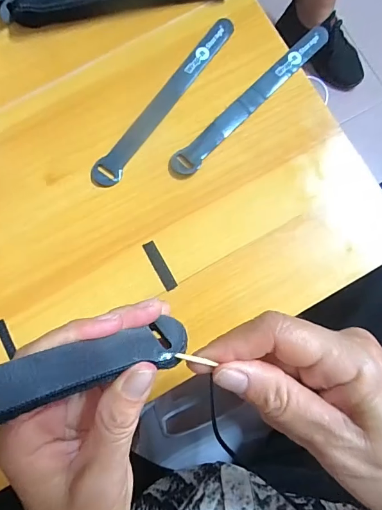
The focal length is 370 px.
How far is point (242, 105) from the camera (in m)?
0.351
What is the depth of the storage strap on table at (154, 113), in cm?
35.4
